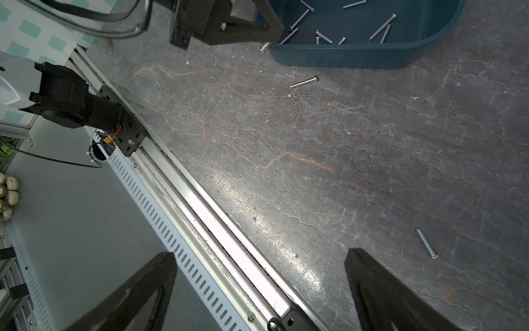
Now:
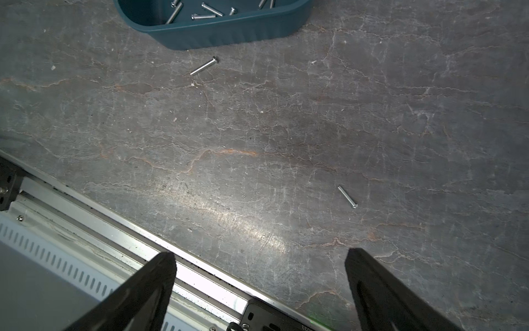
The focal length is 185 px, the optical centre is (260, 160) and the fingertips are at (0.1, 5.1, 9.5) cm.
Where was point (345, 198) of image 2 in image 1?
[423, 244]
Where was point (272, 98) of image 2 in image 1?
[362, 123]
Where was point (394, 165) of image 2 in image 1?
[496, 229]
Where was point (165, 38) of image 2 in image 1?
[279, 54]
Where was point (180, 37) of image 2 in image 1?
[293, 55]
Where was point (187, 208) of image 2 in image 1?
[257, 199]
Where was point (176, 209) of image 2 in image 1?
[247, 197]
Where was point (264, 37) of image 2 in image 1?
[368, 66]
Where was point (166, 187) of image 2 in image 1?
[244, 176]
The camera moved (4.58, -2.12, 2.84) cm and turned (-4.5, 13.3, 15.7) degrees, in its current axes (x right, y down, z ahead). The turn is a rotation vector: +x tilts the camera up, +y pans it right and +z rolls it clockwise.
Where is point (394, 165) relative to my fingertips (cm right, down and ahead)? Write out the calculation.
In image 1: (496, 229)
Lens distortion: small
Without the rotation = (496, 229) rotated by (4.5, -13.3, -15.7) degrees = (411, 154)
Shift in x = 411 - 394 = 17 px
Pixels from centre = 411 - 260 = 151 px
Depth = (focal length × move right - pixels from centre × move ahead) / shift = (185 × 4.58 - 151 × 2.84) / 17 = (847.3 - 428.84) / 17 = 418.46 / 17 = 24.6 cm
Right of the camera = (x - centre x) × depth / focal length = (394 - 260) × 24.6 / 185 = 17.8 cm
Down from the camera = (y - centre y) × depth / focal length = (165 - 160) × 24.6 / 185 = 0.7 cm
From the fingertips = (right, down, depth) - fingertips = (17.8, 0.7, 24.6) - (0.1, 5.1, 9.5) = (17.7, -4.4, 15.1) cm
If I closed now, would that point be between the fingertips? no
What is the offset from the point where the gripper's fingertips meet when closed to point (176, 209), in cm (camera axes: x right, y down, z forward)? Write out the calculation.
In image 1: (247, 197)
Lens distortion: small
Without the rotation = (247, 197) rotated by (4.5, -13.3, -15.7) degrees = (212, 191)
Shift in x = 212 - 176 = 36 px
Pixels from centre = 212 - 260 = -48 px
Depth = (focal length × move right - pixels from centre × move ahead) / shift = (185 × 4.58 - (-48) × 2.84) / 36 = (847.3 - (-136.32)) / 36 = 983.62 / 36 = 27.3 cm
Right of the camera ≈ -12.5 cm
Down from the camera ≈ 6.8 cm
From the fingertips = (right, down, depth) - fingertips = (-12.5, 6.8, 27.3) - (0.1, 5.1, 9.5) = (-12.6, 1.7, 17.8) cm
If I closed now, would that point be between the fingertips? no
